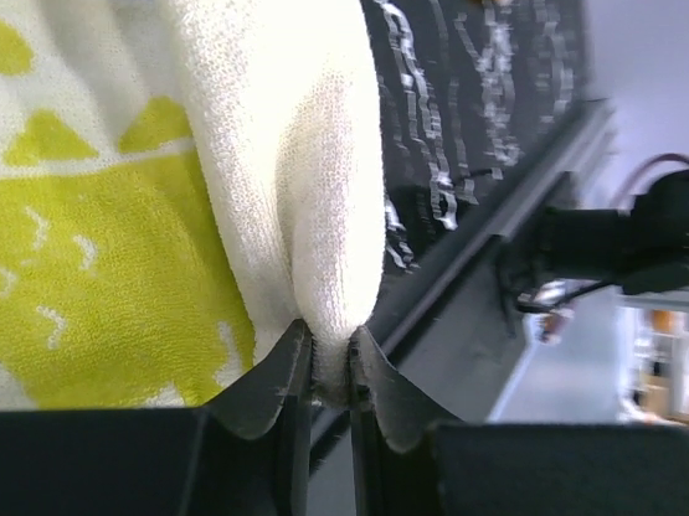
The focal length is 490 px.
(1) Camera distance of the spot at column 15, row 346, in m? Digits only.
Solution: 0.139
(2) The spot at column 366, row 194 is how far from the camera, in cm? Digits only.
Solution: 14.0
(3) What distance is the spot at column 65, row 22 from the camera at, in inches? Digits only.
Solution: 5.7
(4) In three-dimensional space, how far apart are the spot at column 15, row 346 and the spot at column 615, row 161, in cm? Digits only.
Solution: 72.5
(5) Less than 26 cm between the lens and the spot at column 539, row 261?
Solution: no
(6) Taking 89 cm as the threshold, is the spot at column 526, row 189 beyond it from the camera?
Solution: no
